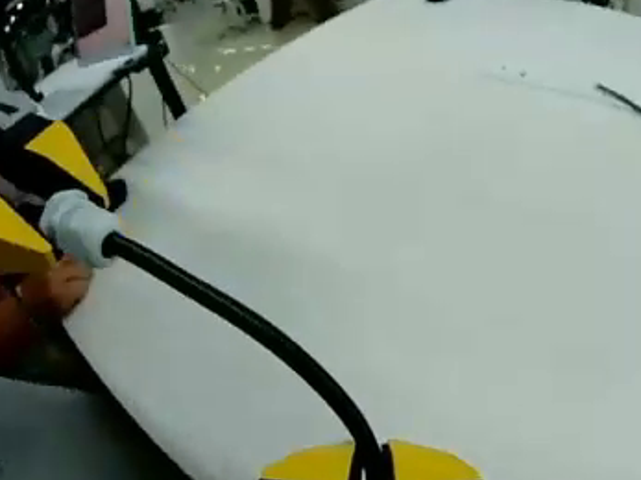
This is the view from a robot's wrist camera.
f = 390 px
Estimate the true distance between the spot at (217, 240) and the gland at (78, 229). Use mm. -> Straight line: 275 millimetres.
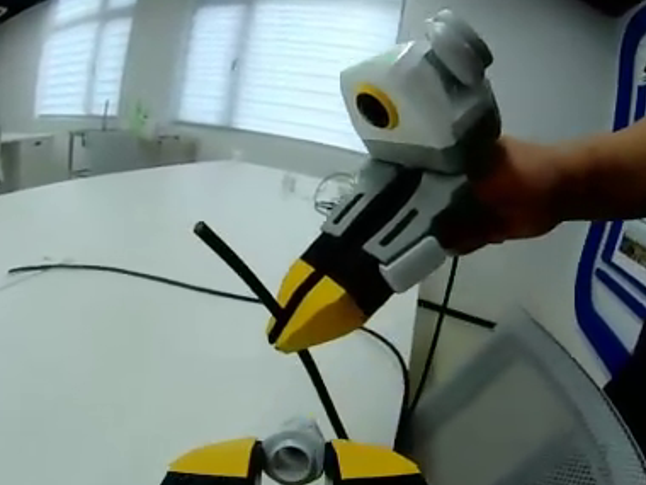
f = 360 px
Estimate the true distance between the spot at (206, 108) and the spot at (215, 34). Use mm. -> Straight line: 661 millimetres.
